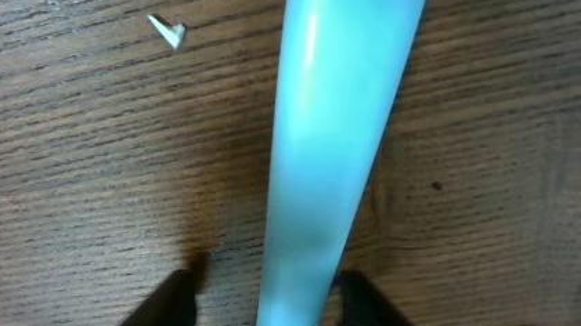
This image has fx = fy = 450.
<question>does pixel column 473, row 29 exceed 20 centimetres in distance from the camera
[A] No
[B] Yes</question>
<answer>A</answer>
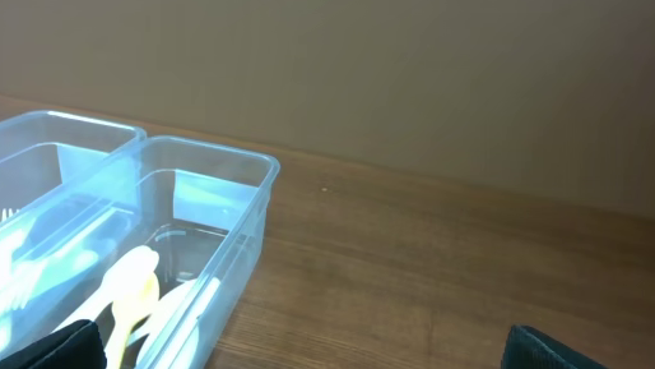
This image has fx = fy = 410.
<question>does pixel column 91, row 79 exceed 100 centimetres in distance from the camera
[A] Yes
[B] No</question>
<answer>B</answer>
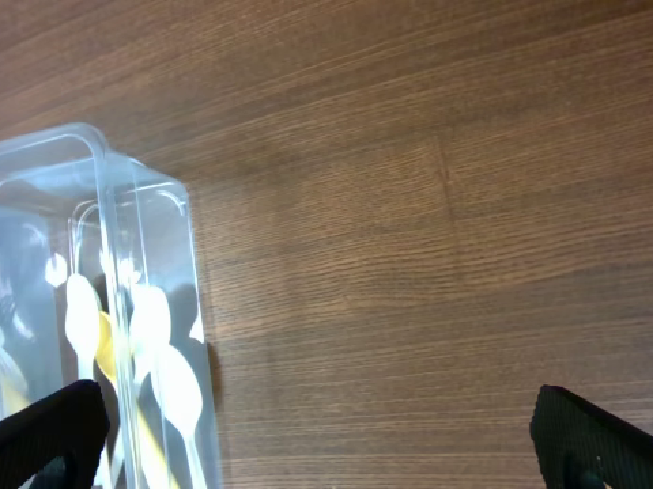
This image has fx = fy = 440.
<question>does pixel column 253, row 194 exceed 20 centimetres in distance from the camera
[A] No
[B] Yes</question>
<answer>B</answer>
